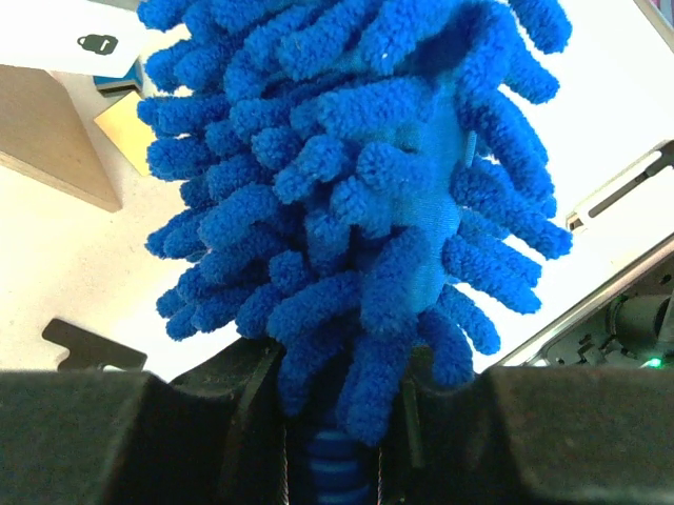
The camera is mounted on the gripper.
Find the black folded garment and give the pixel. Not in this picture.
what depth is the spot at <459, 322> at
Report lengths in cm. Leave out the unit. 9.2
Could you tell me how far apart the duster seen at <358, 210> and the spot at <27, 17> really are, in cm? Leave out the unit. 13.9
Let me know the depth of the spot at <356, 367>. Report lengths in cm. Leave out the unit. 8.2
